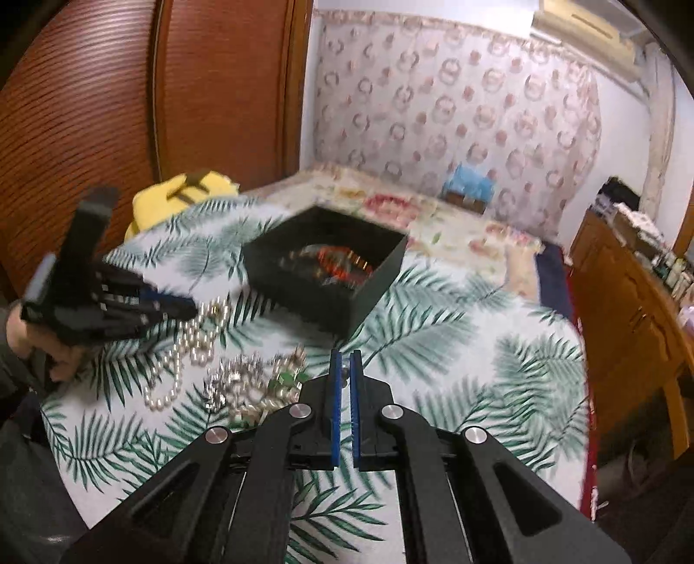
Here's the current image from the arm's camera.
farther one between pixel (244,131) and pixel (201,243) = pixel (244,131)
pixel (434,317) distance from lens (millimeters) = 271
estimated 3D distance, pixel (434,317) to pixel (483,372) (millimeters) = 79
